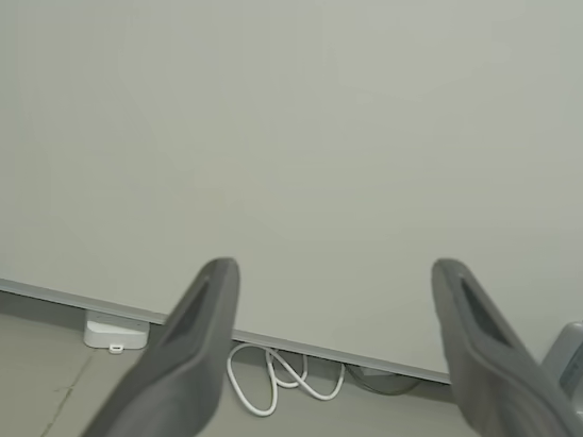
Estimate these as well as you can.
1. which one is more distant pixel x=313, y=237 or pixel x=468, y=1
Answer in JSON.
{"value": "pixel x=313, y=237"}
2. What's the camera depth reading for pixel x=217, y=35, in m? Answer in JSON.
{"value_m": 0.637}
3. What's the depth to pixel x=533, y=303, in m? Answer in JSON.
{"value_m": 0.795}
